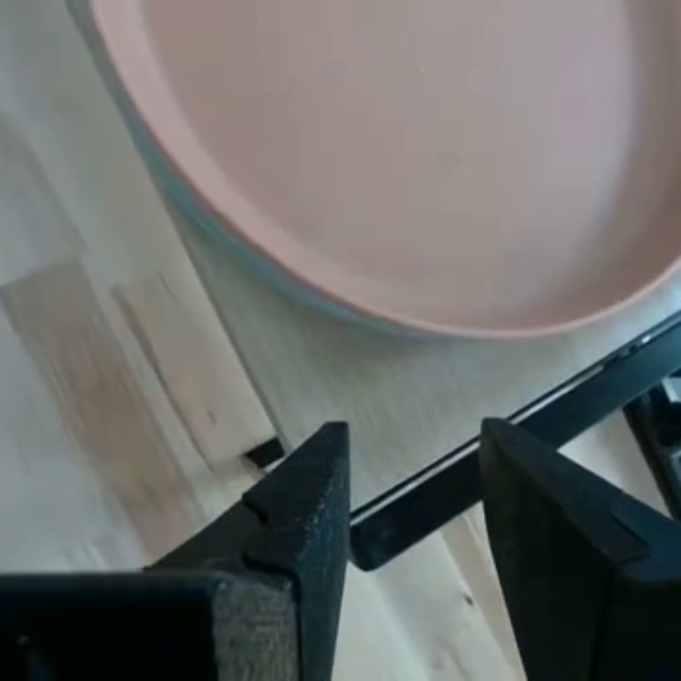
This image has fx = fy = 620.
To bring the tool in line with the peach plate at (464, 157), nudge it right.
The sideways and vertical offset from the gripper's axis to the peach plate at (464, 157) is 2 cm right and 4 cm up.
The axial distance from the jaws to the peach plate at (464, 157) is 9 cm.
